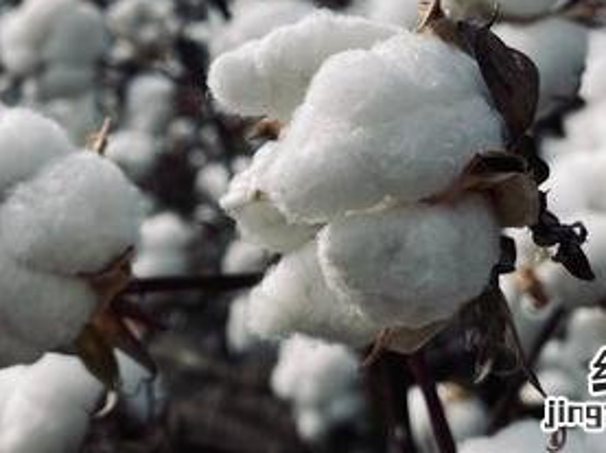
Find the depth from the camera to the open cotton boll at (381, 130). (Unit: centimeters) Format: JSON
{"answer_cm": 50.0}
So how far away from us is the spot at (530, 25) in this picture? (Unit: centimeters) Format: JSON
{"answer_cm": 71.2}
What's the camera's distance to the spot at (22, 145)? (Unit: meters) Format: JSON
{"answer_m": 0.603}
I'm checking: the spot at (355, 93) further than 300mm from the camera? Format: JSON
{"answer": true}
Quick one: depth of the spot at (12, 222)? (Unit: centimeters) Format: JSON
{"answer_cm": 58.2}
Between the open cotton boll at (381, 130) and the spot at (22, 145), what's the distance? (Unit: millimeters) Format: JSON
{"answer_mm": 136}
